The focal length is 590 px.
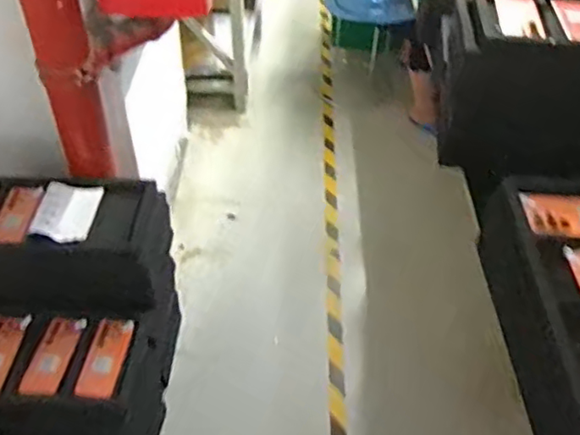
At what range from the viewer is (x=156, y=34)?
1.410 m

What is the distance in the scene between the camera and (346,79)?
9.441 ft

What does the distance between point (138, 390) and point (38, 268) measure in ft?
1.202

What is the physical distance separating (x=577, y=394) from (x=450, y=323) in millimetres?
2031

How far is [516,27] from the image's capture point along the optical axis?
1.103 metres

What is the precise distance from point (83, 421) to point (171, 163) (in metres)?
1.244

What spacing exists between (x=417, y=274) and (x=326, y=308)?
1070 millimetres

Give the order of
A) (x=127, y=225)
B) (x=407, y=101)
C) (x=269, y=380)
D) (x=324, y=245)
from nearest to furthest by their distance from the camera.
(x=127, y=225)
(x=269, y=380)
(x=324, y=245)
(x=407, y=101)

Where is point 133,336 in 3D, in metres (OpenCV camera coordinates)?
(-0.351, 0.257, 1.407)

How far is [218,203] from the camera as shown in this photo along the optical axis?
225.9 cm

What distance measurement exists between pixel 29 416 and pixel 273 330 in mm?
746

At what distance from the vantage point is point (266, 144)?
270.8 cm

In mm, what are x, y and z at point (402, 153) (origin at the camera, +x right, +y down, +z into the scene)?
(557, -325, 2901)

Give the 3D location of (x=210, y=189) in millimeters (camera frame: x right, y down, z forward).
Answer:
(-311, -122, 2343)

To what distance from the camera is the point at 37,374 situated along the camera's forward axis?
134.9 cm

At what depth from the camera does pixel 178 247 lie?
2.161 m

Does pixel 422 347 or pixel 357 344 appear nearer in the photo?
pixel 357 344

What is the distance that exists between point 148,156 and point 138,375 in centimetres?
109.0

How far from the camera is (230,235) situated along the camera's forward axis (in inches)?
84.92

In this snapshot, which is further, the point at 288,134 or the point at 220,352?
the point at 288,134

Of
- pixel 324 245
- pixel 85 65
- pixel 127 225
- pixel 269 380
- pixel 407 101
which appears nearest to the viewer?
pixel 85 65

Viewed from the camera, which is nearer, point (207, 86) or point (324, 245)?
point (324, 245)

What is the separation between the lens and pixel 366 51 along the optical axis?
9.147 ft
